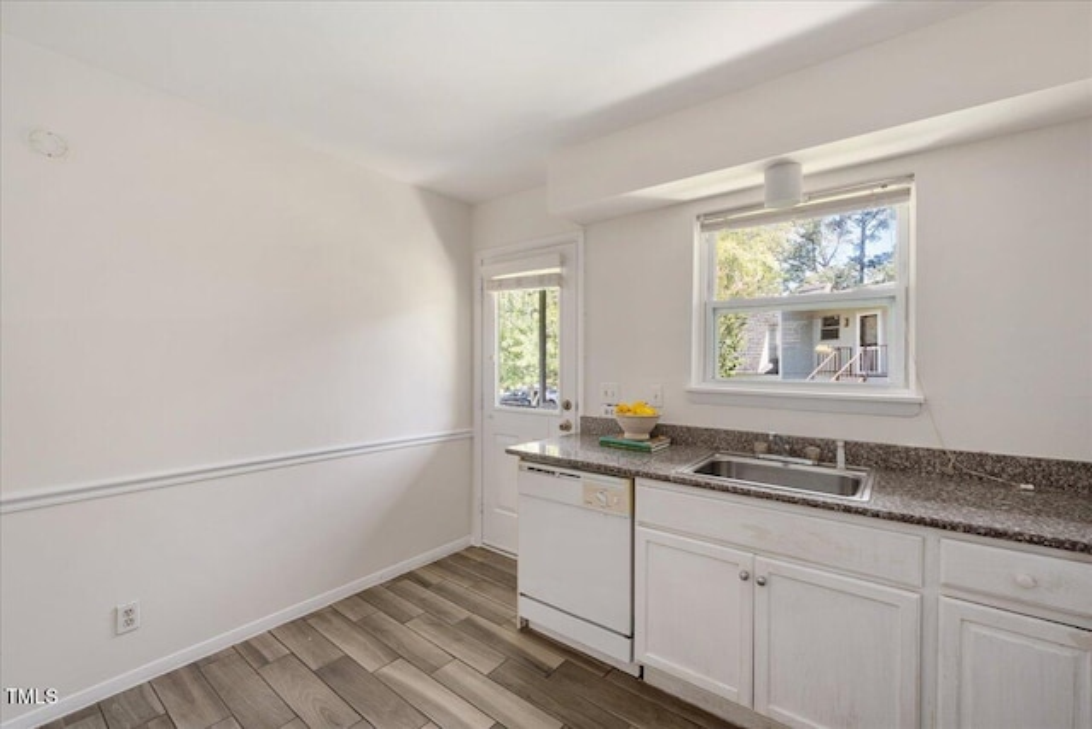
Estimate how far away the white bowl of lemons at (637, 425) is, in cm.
251.2
